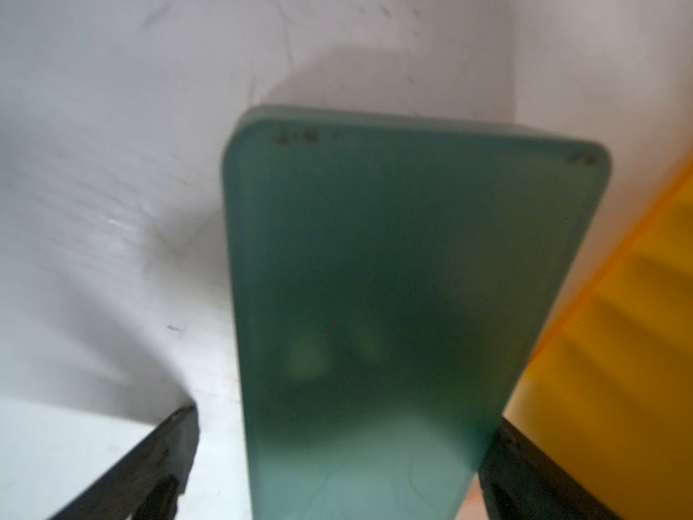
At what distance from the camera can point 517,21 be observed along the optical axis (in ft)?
0.201

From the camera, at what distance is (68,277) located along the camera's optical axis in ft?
0.214

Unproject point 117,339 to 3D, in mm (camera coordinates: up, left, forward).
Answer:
(-20, 61, 75)

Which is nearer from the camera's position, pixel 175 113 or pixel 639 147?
pixel 175 113

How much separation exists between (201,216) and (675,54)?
116mm

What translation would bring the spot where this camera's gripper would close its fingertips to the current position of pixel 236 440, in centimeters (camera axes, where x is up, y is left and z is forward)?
(-1.0, 3.4, 0.5)

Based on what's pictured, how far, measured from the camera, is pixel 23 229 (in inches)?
2.32

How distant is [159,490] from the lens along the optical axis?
79mm

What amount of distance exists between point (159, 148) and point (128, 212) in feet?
0.051

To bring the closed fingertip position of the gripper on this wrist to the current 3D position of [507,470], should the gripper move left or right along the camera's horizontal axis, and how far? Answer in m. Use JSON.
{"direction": "right", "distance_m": 0.047}

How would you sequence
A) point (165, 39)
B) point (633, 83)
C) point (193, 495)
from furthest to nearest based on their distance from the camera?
point (193, 495)
point (633, 83)
point (165, 39)

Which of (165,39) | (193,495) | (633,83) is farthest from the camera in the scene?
(193,495)

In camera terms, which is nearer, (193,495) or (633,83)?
(633,83)

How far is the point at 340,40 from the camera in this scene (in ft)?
0.185

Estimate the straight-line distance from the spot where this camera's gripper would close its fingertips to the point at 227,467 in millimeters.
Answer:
46

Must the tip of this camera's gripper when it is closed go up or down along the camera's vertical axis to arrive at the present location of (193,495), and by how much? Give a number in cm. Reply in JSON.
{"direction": "down", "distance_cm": 3.5}

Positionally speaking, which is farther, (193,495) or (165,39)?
(193,495)

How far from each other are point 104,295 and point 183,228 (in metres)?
0.026

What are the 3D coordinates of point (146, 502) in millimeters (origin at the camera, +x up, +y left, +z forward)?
(-60, 53, 75)

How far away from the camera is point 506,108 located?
0.226ft

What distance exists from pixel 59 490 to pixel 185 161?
0.380ft

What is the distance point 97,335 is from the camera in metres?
0.073

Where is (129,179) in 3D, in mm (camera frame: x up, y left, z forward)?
(16, 46, 59)

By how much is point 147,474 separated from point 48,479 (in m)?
0.056

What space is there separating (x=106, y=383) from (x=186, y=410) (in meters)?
0.023

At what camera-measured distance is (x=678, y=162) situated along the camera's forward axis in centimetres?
8.5

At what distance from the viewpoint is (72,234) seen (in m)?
0.061
